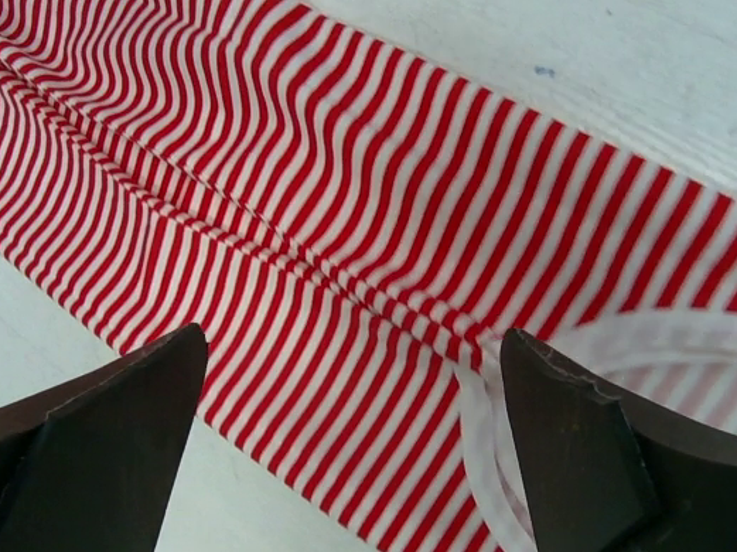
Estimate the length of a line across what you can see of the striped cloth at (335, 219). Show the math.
Actual size: about 19.6 cm
Endpoints: (233, 442), (411, 55)
Size in the image = sqrt((411 - 233)^2 + (442 - 55)^2) = 426 px
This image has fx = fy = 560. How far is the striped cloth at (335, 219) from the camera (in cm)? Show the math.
Distance from the camera = focal length * actual size / size in the image = 560 * 19.6 / 426 = 25.8 cm
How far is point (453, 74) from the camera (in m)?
0.212
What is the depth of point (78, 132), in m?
0.291
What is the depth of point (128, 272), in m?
0.287
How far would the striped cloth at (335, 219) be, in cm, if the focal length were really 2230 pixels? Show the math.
Distance from the camera = focal length * actual size / size in the image = 2230 * 19.6 / 426 = 102.6 cm
